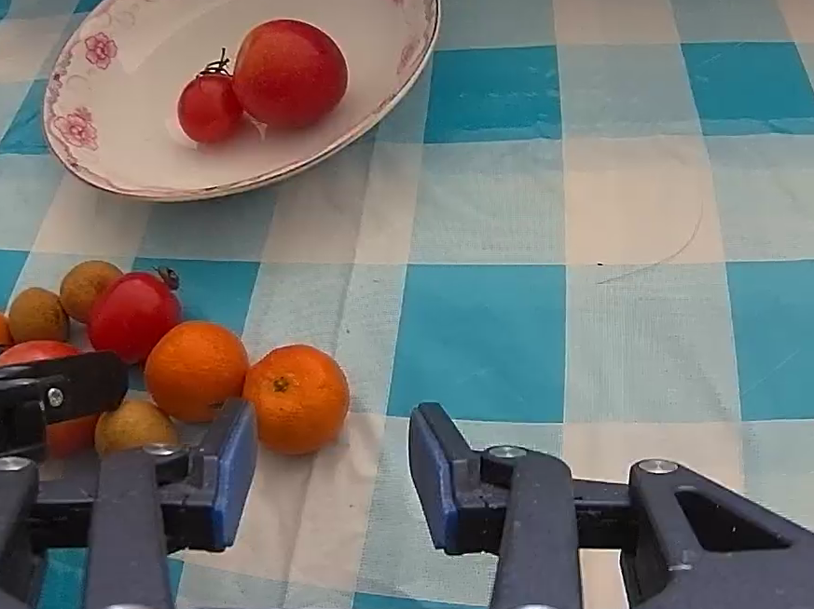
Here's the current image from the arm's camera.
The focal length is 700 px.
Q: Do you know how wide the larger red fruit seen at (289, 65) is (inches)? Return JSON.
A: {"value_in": 1.8}
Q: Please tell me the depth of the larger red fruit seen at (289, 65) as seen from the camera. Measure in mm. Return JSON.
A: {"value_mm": 263}
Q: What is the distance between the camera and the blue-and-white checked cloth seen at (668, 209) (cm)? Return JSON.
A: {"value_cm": 22.9}
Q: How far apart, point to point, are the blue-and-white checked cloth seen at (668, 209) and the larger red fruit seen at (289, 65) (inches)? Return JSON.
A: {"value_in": 6.0}
